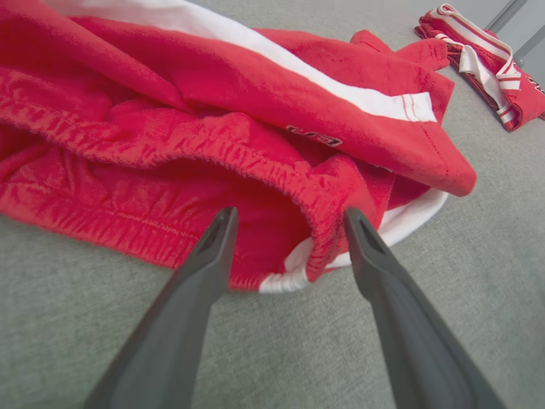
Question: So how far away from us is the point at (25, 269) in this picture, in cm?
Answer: 10.9 cm

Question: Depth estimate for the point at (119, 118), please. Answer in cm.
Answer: 13.3 cm

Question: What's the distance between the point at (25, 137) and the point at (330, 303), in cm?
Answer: 15.2 cm

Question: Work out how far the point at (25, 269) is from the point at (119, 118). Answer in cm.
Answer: 7.2 cm

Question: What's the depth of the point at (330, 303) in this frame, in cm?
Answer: 13.5 cm

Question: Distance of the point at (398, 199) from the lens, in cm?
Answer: 15.6 cm

